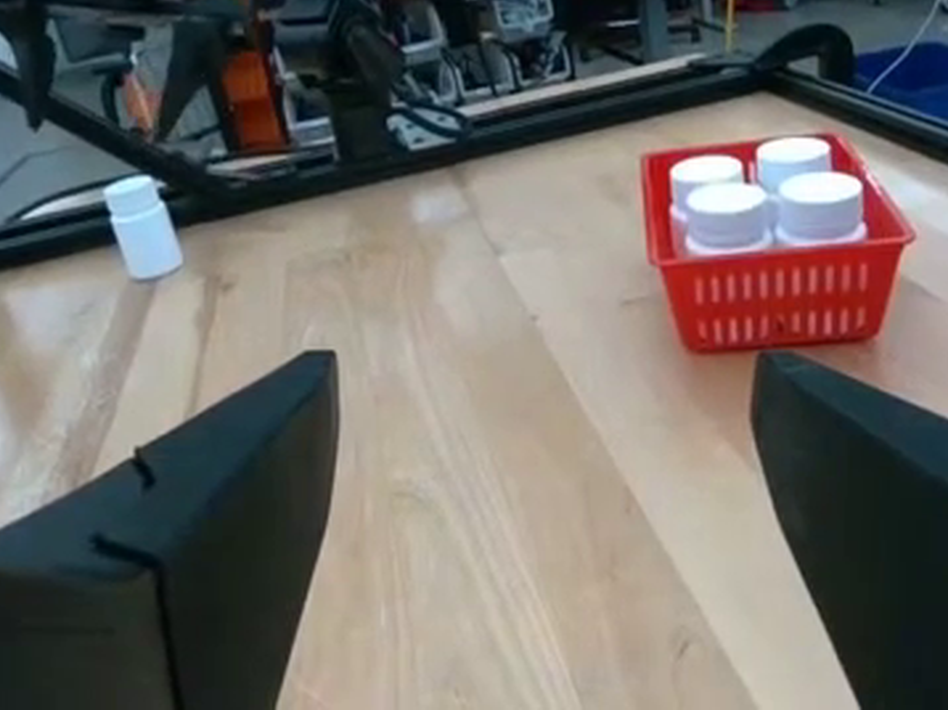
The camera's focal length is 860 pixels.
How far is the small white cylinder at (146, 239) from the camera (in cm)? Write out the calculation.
Actual size ≈ 7.6 cm
Edge pixels: (126, 178), (159, 276)
Apparent size = √((159 - 126)² + (276 - 178)²) = 103 px
Depth = focal length × actual size / apparent size = 860 × 7.6 / 103 = 63.5 cm
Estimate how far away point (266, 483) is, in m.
0.078
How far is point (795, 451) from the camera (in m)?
0.094
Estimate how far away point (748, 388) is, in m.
0.382
